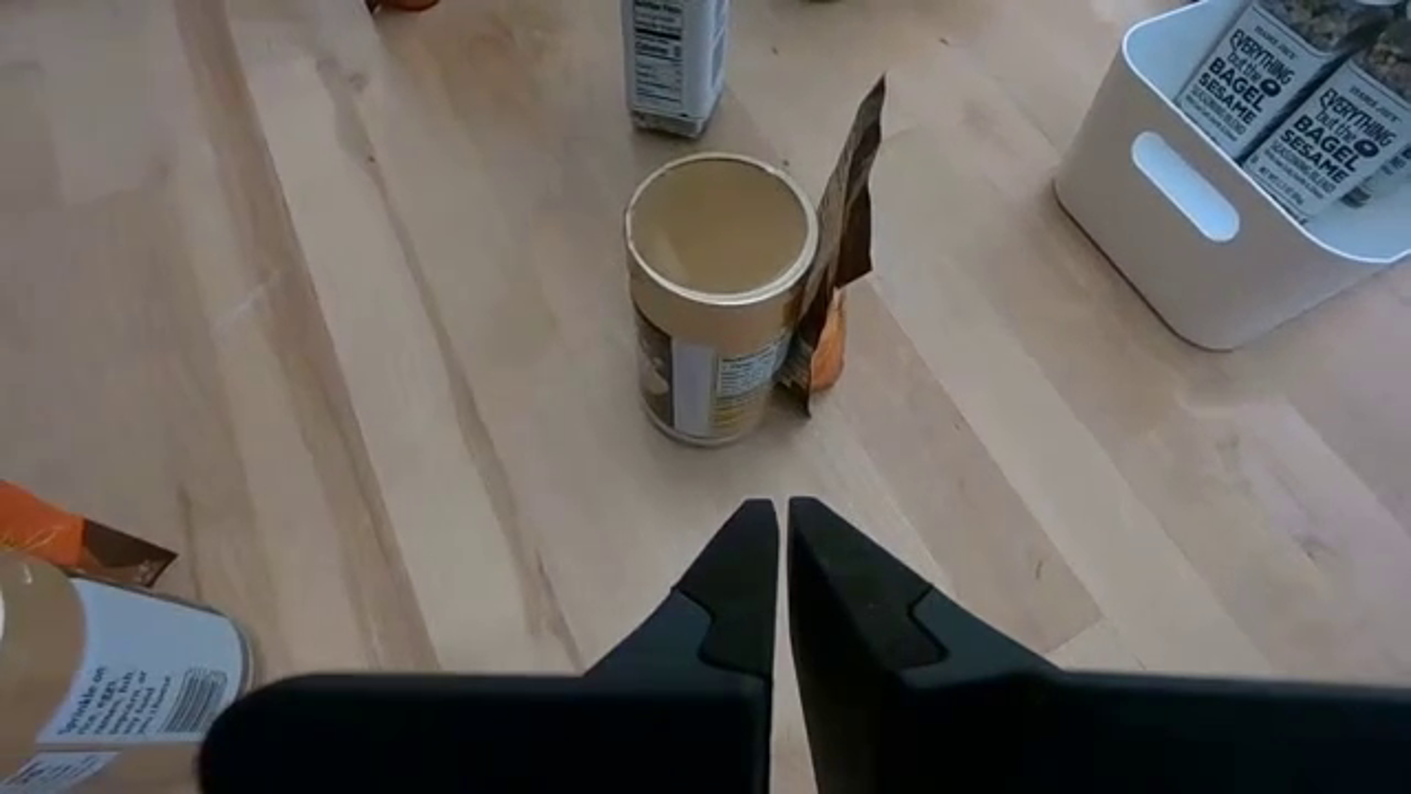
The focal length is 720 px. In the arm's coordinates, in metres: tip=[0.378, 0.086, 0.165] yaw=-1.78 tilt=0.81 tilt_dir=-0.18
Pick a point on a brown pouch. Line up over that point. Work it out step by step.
Brown pouch: pixel (810, 371)
Where the gripper would land: (750, 654)
Error right in the picture ≈ 0.022 m
Error up in the picture ≈ 0.097 m
Picture right, in the arm's axes = (cos(yaw), sin(yaw)) = (cos(-1.78), sin(-1.78)) = (-0.208, -0.978)
Picture up, in the arm's axes = (-sin(yaw), cos(yaw)) = (0.978, -0.208)
Move = error right × picture right + error up × picture up = 0.022 × (-0.208, -0.978) + 0.097 × (0.978, -0.208) = (0.090, -0.042) m
New position = tip + move = (0.378, 0.086) + (0.090, -0.042) = (0.468, 0.044) m
Length of the move = √(0.090² + (-0.042)²) = 0.099 m
Lined up to begin with (within 0.02 m)? 0.099 ≥ 0.02, so no
